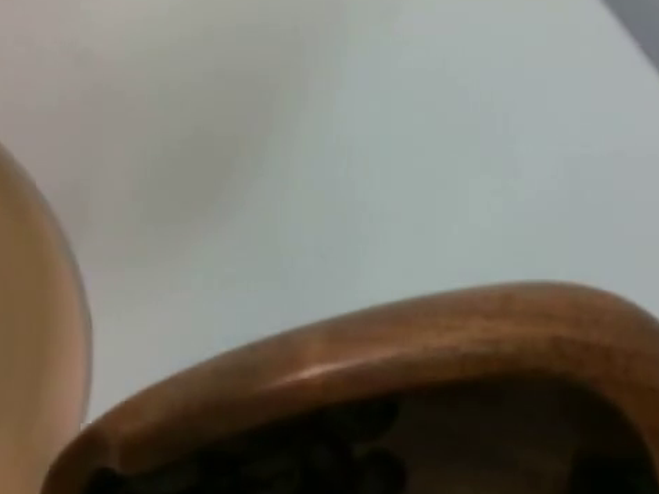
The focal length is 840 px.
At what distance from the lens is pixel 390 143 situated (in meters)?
0.401

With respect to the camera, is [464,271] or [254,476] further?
[464,271]

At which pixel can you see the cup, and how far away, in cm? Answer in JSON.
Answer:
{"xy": [458, 351], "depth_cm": 10.7}

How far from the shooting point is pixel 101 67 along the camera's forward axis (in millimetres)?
339

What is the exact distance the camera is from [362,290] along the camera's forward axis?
386 millimetres

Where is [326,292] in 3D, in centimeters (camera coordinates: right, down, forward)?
(-0.1, 2.0, 37.7)

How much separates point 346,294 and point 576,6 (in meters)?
0.216

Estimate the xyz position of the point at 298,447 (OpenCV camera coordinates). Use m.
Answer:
(-0.005, 0.030, 0.127)

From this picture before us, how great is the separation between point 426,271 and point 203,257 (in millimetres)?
112

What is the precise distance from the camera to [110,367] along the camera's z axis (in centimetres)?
32.8

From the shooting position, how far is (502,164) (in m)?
0.433

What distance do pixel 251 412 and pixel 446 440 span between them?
31 millimetres

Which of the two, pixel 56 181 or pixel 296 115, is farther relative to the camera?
pixel 296 115

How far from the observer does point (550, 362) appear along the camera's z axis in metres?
0.105

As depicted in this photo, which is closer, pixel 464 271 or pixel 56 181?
pixel 56 181

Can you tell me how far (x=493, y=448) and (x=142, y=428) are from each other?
0.051 metres

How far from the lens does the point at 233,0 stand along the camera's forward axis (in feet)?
1.211

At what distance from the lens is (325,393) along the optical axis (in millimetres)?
110

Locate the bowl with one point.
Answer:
[14,380]
